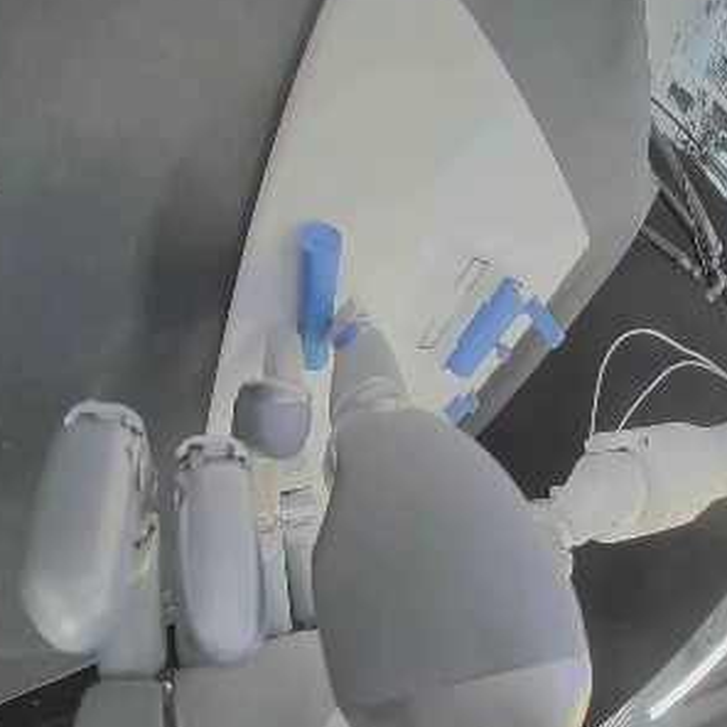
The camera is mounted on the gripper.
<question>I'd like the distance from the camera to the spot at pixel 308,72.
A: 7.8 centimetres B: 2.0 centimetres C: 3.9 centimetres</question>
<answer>A: 7.8 centimetres</answer>
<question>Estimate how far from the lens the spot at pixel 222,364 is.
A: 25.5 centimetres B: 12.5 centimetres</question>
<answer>B: 12.5 centimetres</answer>
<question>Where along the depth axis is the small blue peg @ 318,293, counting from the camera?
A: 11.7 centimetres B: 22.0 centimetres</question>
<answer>A: 11.7 centimetres</answer>
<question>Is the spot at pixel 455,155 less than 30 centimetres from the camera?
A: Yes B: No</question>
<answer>A: Yes</answer>
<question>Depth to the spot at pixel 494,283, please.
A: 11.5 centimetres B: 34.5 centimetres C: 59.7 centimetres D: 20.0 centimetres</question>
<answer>D: 20.0 centimetres</answer>
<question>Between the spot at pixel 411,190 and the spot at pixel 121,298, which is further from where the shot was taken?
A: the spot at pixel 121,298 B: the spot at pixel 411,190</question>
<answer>B: the spot at pixel 411,190</answer>
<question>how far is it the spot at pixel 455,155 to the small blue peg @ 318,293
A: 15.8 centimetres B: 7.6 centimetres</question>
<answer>B: 7.6 centimetres</answer>
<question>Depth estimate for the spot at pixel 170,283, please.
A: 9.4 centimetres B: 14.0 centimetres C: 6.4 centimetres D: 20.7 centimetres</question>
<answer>A: 9.4 centimetres</answer>
